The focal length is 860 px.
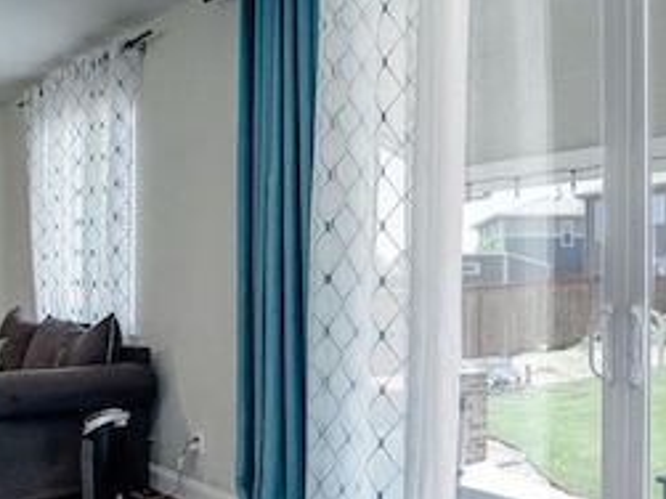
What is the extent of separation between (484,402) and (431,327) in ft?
1.19

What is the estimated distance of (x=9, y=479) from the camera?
408 centimetres

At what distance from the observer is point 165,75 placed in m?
4.72

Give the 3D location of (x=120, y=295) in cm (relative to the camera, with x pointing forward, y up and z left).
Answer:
(490, -27, 120)

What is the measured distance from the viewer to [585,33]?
8.64ft

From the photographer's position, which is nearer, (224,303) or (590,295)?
(590,295)

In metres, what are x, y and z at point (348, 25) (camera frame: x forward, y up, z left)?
(3.17, 0.80, -0.06)

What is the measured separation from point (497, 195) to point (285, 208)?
96cm

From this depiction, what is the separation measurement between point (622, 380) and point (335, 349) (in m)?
1.08

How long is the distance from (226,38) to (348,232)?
1.54 meters

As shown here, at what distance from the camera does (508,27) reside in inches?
114

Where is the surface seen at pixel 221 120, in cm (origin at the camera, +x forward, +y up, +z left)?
(421, 61, 53)

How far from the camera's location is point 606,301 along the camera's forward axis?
2.48 m

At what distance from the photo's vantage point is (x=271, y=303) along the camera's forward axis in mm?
3528

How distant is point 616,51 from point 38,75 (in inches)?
183

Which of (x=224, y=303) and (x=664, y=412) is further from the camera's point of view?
(x=224, y=303)

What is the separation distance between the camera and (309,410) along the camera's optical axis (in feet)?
10.8

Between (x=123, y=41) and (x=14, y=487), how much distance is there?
8.34 ft

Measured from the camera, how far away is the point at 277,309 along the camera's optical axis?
352 centimetres

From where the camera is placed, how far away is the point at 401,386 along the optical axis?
9.99 feet
